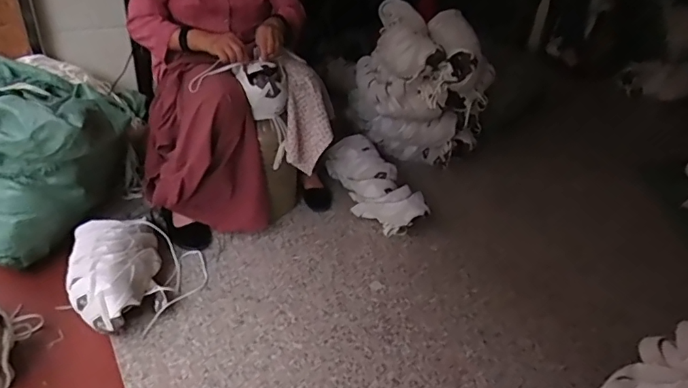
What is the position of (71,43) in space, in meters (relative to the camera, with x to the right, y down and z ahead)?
(-0.895, -0.494, 1.598)

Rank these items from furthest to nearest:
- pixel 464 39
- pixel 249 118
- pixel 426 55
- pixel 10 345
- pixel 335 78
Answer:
1. pixel 335 78
2. pixel 464 39
3. pixel 426 55
4. pixel 249 118
5. pixel 10 345

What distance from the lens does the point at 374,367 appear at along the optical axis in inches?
41.76

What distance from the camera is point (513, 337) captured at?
113.0 cm

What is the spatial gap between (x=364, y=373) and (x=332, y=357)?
0.080 metres

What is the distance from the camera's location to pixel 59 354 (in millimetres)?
1020

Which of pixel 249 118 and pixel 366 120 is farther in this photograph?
pixel 366 120

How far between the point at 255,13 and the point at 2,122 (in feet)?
2.441

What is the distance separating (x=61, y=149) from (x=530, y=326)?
3.813ft

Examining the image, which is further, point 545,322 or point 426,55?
point 426,55

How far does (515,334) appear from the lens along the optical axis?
113.7 centimetres

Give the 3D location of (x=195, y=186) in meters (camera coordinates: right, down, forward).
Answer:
(-0.381, -0.020, 1.253)

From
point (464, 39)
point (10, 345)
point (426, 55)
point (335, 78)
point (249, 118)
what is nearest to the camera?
point (10, 345)

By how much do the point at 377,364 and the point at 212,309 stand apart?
0.410m

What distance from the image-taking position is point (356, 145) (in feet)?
5.126

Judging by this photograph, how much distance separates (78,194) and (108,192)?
0.954ft

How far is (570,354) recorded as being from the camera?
3.593 ft

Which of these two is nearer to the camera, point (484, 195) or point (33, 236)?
point (33, 236)

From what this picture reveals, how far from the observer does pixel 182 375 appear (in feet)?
3.318

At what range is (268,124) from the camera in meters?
1.328

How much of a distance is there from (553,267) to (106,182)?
1372mm

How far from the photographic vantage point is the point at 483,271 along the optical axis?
133.2cm

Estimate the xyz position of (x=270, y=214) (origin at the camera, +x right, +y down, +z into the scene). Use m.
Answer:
(-0.214, 0.059, 1.428)
